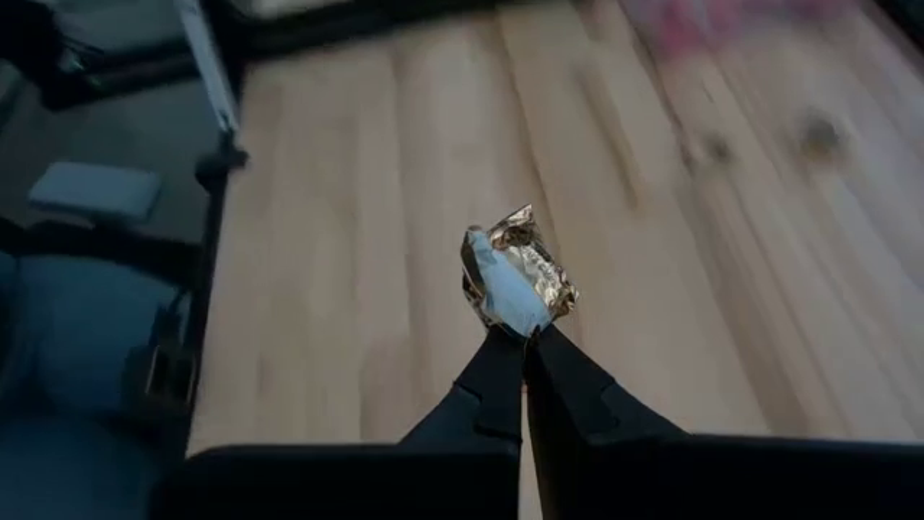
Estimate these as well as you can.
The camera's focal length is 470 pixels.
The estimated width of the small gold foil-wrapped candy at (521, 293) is 2.1cm.
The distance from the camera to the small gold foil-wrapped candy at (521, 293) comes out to 10.1cm.
